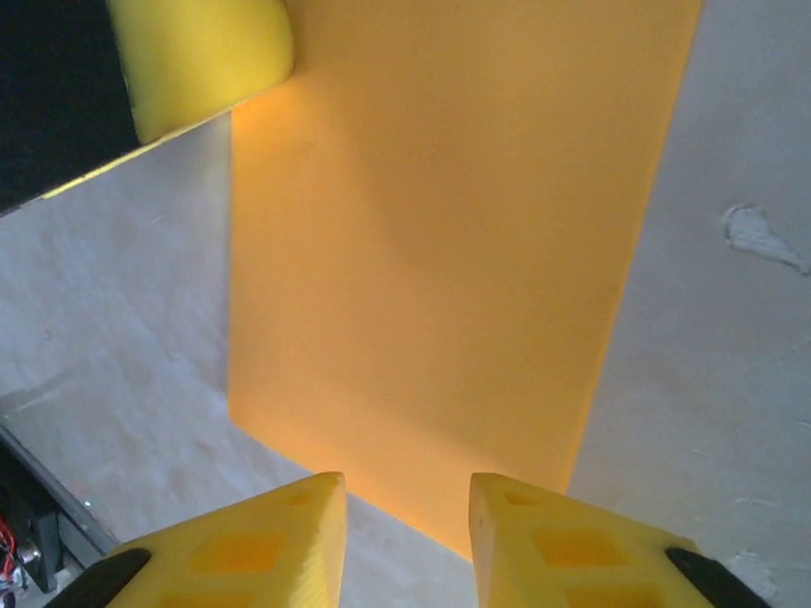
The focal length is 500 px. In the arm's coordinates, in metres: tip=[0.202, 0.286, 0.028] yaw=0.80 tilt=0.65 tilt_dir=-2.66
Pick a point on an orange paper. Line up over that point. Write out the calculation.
Orange paper: at (444, 180)
Spot straight below the gripper: (458, 454)
Offset right in the picture ≈ -0.005 m
Offset up in the picture ≈ 0.058 m
Picture right, in the arm's axes = (cos(yaw), sin(yaw)) = (cos(0.80), sin(0.80)) = (0.697, 0.717)
Picture up, in the arm's axes = (-sin(yaw), cos(yaw)) = (-0.717, 0.697)
Move = offset right × picture right + offset up × picture up = -0.005 × (0.697, 0.717) + 0.058 × (-0.717, 0.697) = (-0.045, 0.037) m
New position = tip + move = (0.202, 0.286) + (-0.045, 0.037) = (0.157, 0.323) m
Distance to move = √((-0.045)² + 0.037²) = 0.058 m
Already lined up (within 0.02 m)? 0.058 ≥ 0.02, so no
